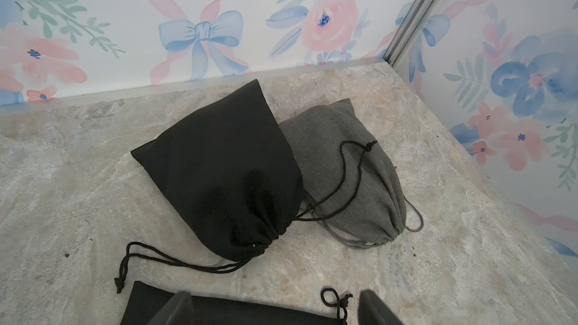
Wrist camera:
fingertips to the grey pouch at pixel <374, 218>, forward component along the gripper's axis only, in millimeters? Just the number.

192

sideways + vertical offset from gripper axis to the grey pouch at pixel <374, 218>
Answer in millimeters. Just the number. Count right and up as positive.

129, -118

